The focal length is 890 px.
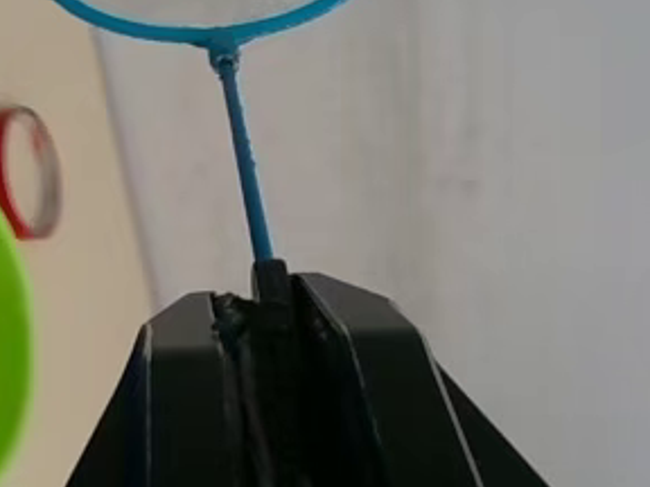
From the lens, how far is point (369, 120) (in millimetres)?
728

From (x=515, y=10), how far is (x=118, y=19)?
555mm

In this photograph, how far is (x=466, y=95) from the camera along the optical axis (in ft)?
2.358

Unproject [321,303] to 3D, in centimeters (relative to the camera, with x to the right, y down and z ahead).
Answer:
(0.0, 0.5, 8.0)

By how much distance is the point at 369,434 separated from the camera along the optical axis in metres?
0.065

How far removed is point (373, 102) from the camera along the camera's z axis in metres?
0.722

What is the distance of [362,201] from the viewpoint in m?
0.751

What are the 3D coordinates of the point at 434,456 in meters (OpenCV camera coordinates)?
(0.008, 0.015, 0.065)

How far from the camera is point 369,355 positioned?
0.234 feet

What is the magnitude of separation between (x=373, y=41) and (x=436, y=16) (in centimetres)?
4.9

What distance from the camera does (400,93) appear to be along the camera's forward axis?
0.720 metres

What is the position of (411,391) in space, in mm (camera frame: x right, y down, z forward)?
(6, 11, 69)

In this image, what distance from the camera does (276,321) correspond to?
85 mm

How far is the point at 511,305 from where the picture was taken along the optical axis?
2.566 ft

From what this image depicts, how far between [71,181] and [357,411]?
1.924 ft
